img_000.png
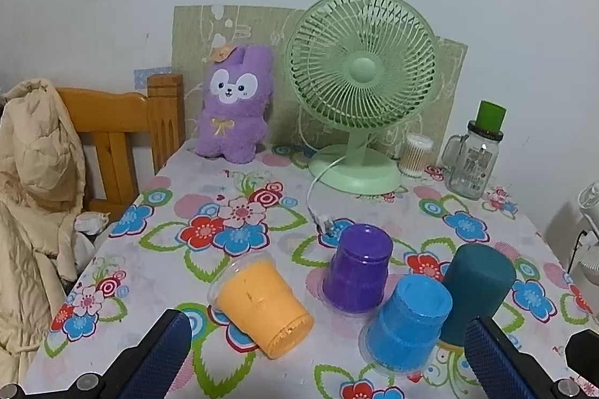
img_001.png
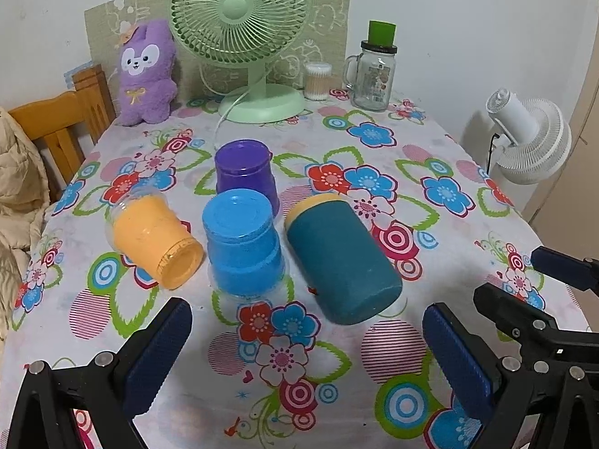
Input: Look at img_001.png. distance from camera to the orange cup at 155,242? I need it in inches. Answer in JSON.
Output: {"estimate_in": 8.3}
